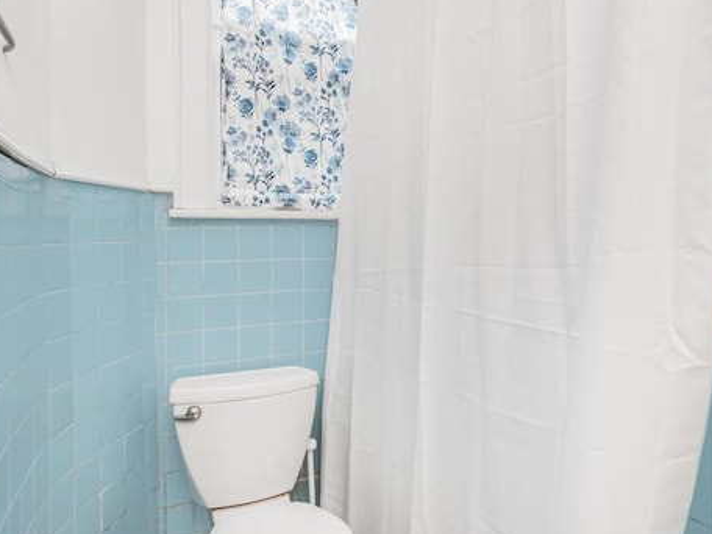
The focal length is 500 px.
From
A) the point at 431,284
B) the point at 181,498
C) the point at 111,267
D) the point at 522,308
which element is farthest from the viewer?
the point at 181,498

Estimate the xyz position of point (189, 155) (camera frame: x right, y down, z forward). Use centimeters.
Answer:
(-53, -36, 166)

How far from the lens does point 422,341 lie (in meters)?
1.19

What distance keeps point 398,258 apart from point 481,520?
2.14 feet

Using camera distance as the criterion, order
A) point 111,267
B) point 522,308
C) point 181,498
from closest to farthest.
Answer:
1. point 522,308
2. point 111,267
3. point 181,498

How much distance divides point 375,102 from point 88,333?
992 mm

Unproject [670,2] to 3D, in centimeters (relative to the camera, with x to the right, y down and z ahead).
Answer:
(44, -37, 64)

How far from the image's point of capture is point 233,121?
1742 mm

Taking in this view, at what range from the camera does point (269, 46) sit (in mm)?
1757

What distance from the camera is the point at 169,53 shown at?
161cm

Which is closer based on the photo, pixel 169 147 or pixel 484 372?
pixel 484 372

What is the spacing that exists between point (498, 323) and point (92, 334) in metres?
1.04

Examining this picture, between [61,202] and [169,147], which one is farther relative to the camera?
[169,147]

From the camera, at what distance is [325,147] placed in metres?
1.86

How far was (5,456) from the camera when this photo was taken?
2.78ft

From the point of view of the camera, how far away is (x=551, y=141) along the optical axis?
87cm

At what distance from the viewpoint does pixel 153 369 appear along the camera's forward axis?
165 centimetres

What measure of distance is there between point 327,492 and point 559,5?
1.55 metres

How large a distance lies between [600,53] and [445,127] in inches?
15.9

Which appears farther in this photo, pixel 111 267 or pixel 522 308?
pixel 111 267

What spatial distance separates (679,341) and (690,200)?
0.19 m

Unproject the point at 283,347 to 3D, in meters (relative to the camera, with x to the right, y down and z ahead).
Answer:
(-0.24, 0.28, 1.79)

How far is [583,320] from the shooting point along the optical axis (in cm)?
77
